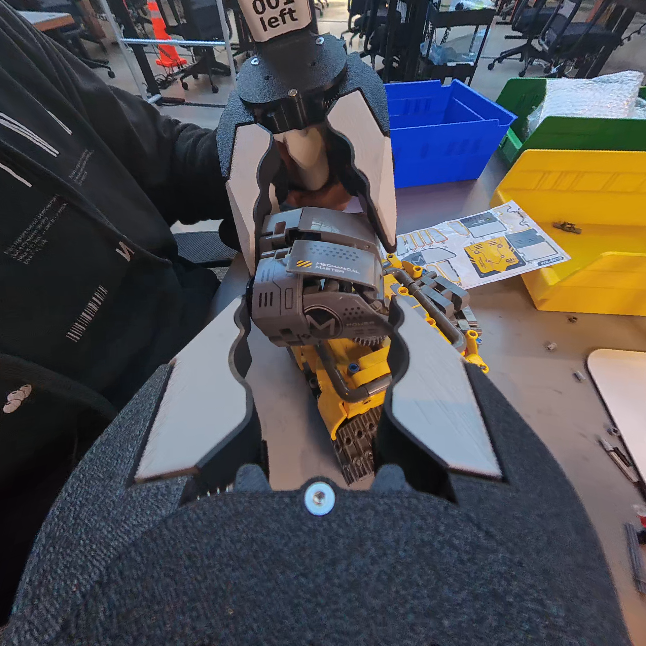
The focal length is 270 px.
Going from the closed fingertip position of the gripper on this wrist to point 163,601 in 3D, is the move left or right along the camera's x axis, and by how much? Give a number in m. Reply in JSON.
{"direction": "left", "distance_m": 0.023}

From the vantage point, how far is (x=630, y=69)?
10.278 feet

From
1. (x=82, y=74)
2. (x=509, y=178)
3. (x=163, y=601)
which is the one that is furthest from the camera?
(x=509, y=178)

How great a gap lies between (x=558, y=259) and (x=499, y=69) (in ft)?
15.150

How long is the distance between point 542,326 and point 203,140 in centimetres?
46.4

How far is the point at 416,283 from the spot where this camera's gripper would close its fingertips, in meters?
0.098

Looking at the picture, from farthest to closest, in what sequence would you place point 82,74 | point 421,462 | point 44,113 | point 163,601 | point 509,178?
point 509,178, point 82,74, point 44,113, point 421,462, point 163,601

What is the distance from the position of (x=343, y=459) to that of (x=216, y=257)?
41.2 cm

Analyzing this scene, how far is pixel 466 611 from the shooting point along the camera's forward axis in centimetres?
3.9

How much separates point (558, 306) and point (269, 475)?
0.371m

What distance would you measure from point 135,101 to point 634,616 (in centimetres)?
64.4

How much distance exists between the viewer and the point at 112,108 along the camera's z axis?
0.283m

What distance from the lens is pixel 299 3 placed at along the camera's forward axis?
16.0 centimetres

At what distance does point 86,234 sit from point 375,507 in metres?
0.282

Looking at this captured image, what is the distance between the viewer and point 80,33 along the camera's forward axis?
11.100 feet

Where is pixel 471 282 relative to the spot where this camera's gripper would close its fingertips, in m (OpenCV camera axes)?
(0.181, -0.035, 0.176)

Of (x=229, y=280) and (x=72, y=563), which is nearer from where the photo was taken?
(x=72, y=563)

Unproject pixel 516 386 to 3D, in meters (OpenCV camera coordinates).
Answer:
(0.201, 0.065, 0.281)

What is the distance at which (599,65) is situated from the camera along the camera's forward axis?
2.568 metres

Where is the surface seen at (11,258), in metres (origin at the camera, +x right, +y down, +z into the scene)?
(-0.201, -0.041, 0.175)

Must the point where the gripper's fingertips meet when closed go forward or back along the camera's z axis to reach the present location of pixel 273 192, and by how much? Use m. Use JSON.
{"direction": "forward", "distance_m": 0.035}

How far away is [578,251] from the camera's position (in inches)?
15.52

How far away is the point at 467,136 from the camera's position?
0.440 m

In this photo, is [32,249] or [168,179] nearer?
[32,249]

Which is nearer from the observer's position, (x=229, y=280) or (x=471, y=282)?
(x=471, y=282)

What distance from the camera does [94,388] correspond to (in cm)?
20.8

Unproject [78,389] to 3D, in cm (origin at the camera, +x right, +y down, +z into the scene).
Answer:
(-17.7, 4.8, 19.6)
